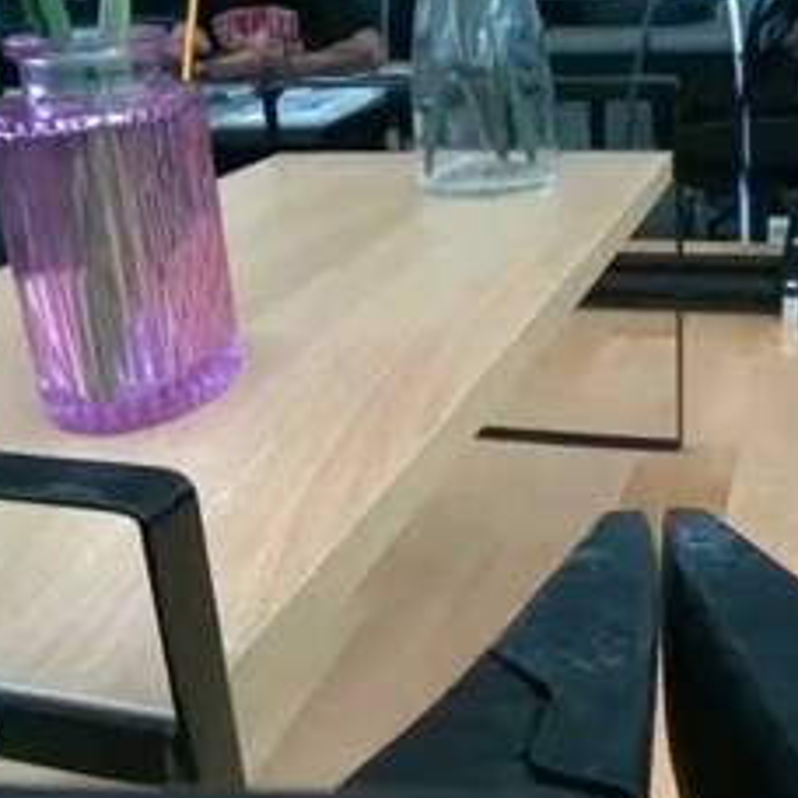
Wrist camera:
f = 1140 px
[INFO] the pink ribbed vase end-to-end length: 8 cm.
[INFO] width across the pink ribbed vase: 5 cm.
